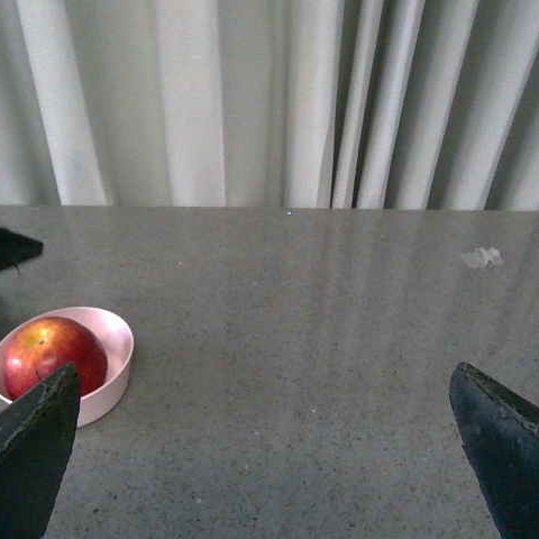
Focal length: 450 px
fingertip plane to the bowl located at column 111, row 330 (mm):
269
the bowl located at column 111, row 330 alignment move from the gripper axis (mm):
left: 121; down: 192
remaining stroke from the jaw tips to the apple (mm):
203
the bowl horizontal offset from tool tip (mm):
left: 121
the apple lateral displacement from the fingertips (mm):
left: 148
